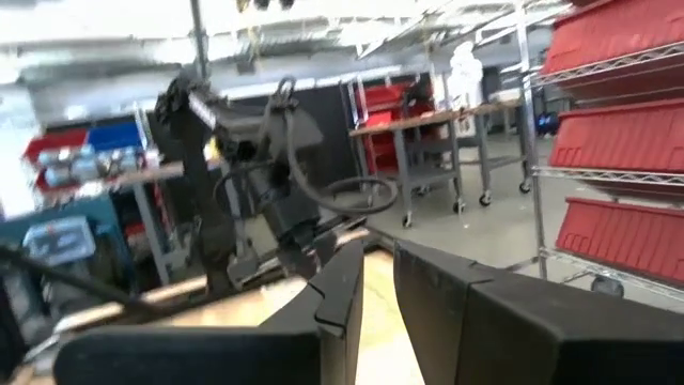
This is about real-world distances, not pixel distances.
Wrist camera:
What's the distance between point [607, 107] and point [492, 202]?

About 2.48 meters

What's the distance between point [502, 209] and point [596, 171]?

About 2.31 meters

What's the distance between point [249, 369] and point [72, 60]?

About 5.50 meters

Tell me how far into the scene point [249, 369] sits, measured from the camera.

About 0.04 meters

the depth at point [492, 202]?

About 3.56 meters

